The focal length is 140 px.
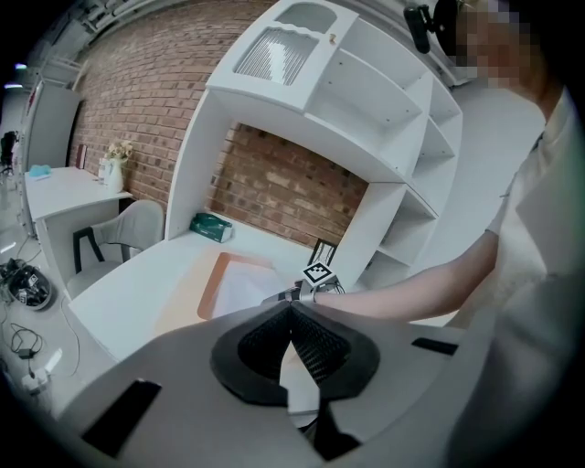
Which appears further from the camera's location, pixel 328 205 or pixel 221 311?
pixel 328 205

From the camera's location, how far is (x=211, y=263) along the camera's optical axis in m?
0.317

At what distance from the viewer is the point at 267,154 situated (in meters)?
0.602

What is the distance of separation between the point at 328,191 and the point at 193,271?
0.663 m

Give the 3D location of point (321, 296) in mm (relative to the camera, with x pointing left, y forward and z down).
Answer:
(-63, 266, 127)

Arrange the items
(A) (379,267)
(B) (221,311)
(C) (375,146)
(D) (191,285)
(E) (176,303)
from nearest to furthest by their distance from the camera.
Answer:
(E) (176,303) → (D) (191,285) → (B) (221,311) → (C) (375,146) → (A) (379,267)

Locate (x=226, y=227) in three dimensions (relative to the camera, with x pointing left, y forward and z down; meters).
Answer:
(0.263, 0.534, -0.032)

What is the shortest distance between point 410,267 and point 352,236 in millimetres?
323

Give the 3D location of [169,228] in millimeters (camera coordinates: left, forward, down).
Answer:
(411, 380, -20)

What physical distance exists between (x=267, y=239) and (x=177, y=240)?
379 mm

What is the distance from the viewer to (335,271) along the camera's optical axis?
2.117 feet

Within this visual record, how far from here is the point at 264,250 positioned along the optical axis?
0.664m

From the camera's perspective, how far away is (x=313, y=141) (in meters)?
0.444

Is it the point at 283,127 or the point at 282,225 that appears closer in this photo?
the point at 283,127

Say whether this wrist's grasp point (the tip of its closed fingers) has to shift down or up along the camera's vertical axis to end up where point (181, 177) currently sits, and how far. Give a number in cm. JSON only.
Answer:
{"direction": "up", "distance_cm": 23.3}

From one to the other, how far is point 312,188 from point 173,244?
0.643 metres

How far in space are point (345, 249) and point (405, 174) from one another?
40.1 centimetres

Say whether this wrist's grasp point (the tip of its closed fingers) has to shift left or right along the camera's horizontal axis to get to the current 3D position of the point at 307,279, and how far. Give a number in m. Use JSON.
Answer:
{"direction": "right", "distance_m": 0.030}

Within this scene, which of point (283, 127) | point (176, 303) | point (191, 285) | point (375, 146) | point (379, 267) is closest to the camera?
point (176, 303)

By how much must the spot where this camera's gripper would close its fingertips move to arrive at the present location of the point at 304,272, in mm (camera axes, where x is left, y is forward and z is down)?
(-26, 210, 37)

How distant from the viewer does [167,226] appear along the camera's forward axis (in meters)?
0.371

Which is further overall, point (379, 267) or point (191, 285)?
point (379, 267)

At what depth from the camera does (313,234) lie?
75.2 cm

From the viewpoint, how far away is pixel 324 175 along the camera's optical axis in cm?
65.1

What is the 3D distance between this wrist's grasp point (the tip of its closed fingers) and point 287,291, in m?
0.212

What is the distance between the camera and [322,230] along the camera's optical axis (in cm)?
74.8

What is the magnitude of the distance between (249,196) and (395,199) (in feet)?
2.089
